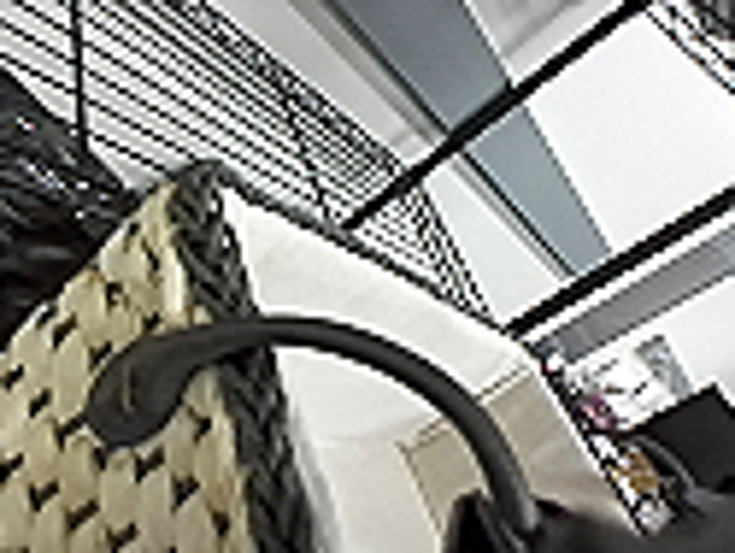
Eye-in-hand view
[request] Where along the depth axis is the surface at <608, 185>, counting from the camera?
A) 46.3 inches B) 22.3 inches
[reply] A
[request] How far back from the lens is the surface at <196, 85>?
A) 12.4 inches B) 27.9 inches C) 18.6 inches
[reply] B
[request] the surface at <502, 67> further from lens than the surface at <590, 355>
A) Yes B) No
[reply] B
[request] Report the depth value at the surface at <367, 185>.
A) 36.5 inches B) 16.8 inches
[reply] A
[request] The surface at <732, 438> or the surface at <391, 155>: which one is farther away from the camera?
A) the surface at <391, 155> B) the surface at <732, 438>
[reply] B
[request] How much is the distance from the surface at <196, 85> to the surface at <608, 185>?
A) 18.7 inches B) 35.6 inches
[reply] B
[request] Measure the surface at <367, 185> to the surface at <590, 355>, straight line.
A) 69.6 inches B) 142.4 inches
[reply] A
